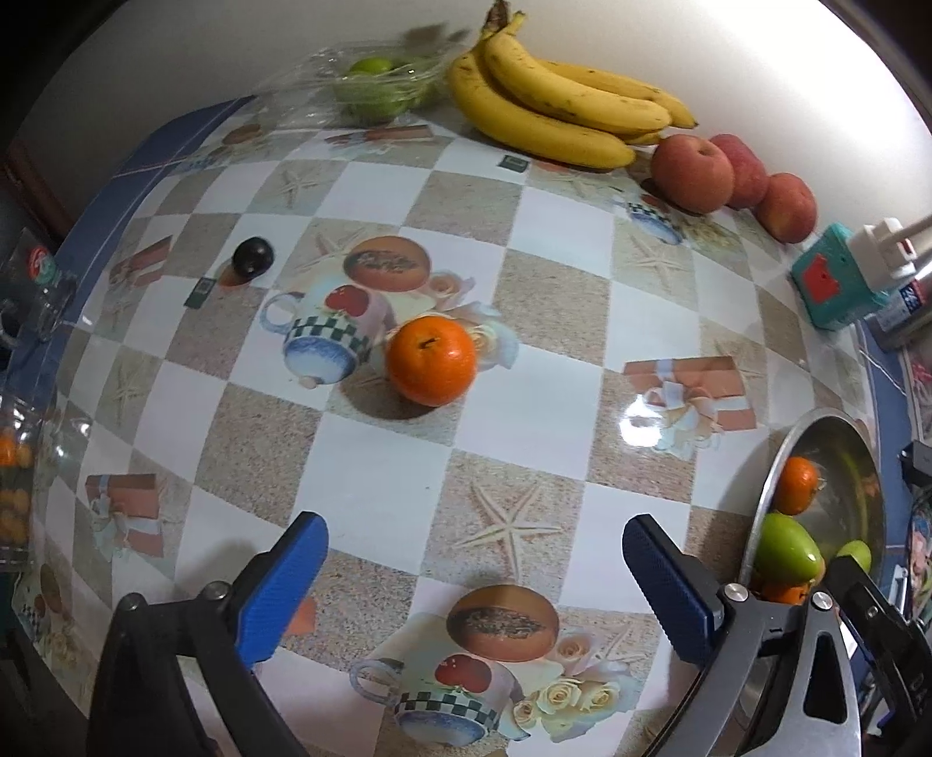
1. Would moving the gripper leftward in the image take it from the loose orange at pixel [431, 361] toward the dark plum?
yes
2. If the dark plum had been mistakenly moved to exactly where the loose orange at pixel [431, 361] is, which way would it need to go back in the image, left or right?
left
